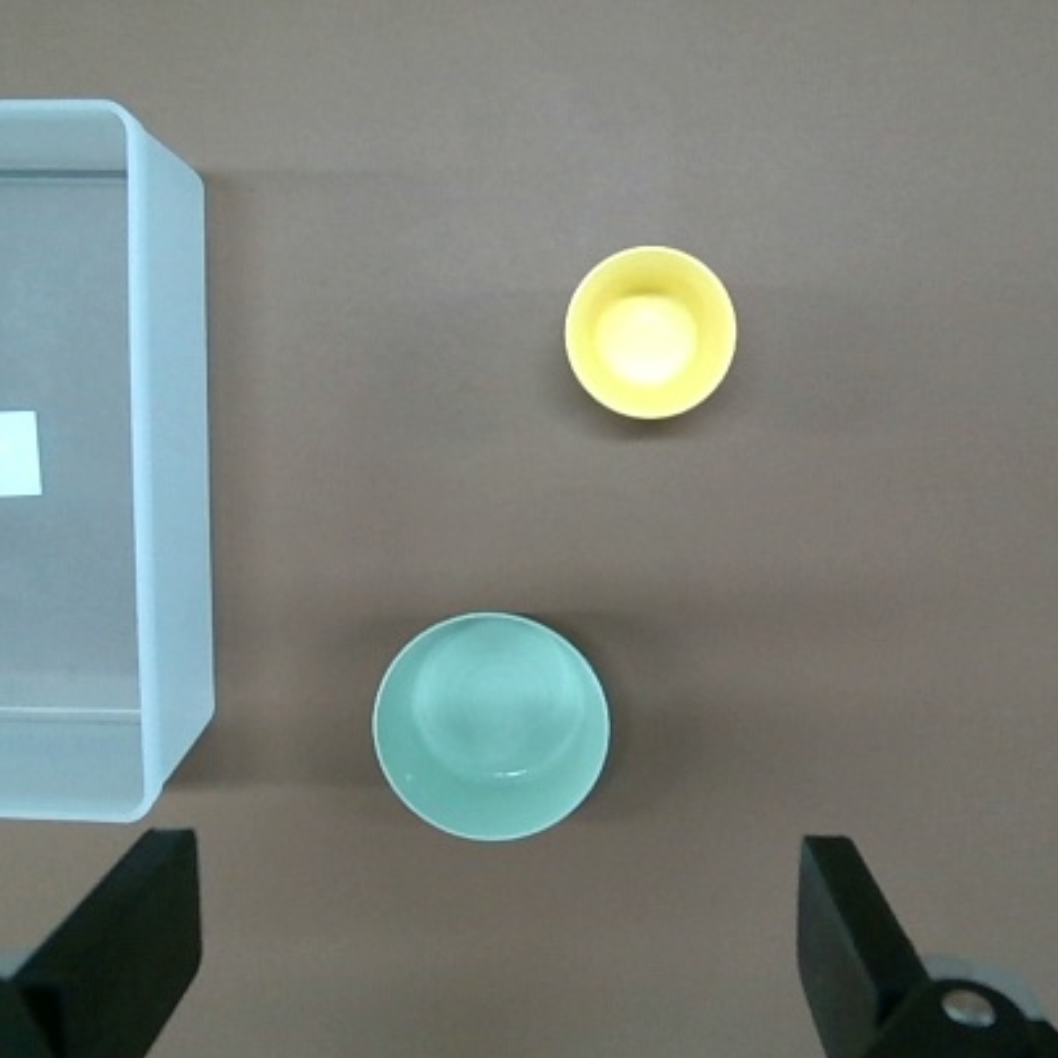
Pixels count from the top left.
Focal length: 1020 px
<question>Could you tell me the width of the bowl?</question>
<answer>4.9in.</answer>
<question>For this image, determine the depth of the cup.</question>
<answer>20.8in.</answer>
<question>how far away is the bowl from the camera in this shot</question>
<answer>22.0in.</answer>
